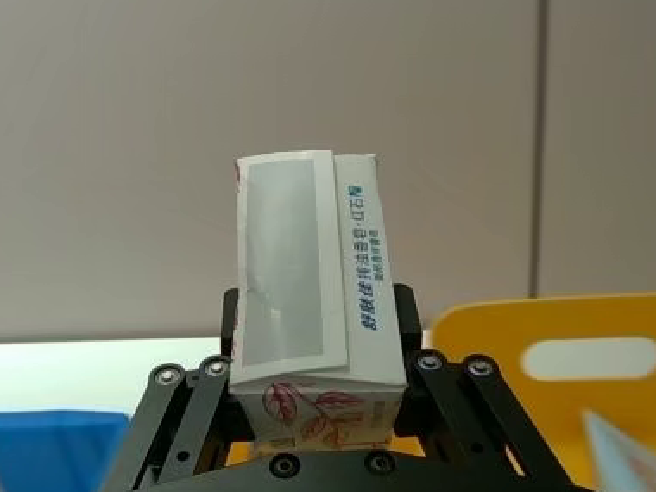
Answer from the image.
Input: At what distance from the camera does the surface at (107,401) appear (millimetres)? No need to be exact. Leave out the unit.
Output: 514
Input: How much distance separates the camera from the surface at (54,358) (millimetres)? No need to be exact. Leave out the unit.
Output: 567
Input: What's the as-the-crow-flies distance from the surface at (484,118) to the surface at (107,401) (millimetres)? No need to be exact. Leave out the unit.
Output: 344
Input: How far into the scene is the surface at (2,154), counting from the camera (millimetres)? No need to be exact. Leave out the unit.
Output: 472
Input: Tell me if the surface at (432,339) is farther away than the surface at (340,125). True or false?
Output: False.
